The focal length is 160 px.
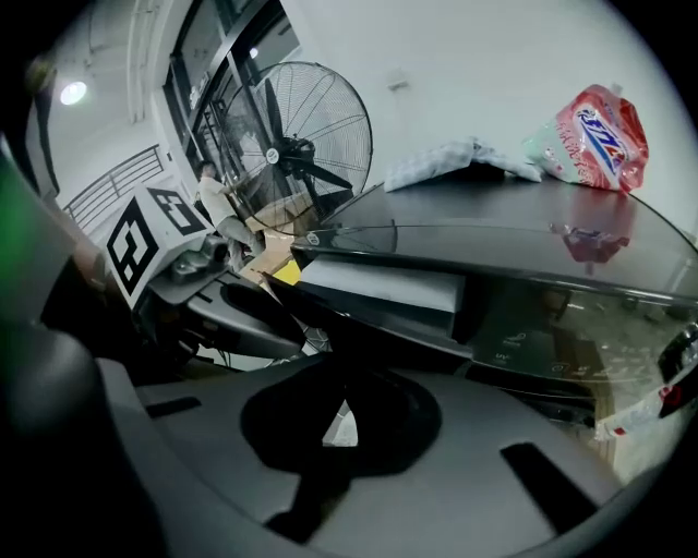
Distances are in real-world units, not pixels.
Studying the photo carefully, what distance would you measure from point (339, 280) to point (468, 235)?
0.11 m

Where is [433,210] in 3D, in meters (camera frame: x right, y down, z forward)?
(0.086, -0.064, 0.150)

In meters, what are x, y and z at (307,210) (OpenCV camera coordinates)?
(-0.316, -0.480, 1.188)

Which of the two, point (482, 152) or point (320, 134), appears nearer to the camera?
point (482, 152)

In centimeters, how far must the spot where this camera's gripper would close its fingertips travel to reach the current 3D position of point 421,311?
6.8

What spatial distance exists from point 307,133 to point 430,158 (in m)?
0.61

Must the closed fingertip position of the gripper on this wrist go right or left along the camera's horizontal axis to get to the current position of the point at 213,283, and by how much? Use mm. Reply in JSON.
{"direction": "left", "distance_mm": 118}

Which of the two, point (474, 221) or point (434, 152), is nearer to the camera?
point (474, 221)

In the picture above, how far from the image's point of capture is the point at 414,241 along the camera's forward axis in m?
0.12

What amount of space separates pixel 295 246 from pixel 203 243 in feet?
0.34

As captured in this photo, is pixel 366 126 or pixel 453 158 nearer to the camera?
pixel 453 158

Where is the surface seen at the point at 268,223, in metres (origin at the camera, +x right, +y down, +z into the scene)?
(-0.631, -0.395, 1.199)

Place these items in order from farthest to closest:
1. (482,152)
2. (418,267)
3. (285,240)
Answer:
(285,240) > (482,152) > (418,267)

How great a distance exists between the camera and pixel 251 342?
0.11 metres

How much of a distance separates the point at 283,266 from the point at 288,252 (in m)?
0.14

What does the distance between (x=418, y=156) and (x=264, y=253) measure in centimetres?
145.5

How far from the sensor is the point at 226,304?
0.12 m

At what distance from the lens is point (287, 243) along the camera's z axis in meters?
1.20

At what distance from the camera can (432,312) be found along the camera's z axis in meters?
0.11

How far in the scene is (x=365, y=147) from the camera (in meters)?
0.51

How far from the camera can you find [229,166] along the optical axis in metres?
1.64

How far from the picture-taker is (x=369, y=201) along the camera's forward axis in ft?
0.84

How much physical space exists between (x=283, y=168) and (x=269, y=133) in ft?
0.54

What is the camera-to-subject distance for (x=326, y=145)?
22.50 inches

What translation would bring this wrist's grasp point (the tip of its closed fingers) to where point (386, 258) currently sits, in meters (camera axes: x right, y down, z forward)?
(0.035, -0.064, 0.013)

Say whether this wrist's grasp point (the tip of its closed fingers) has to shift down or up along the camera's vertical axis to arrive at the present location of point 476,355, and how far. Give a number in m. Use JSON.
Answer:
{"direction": "down", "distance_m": 0.022}

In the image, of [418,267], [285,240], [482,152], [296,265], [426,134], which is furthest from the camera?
[285,240]
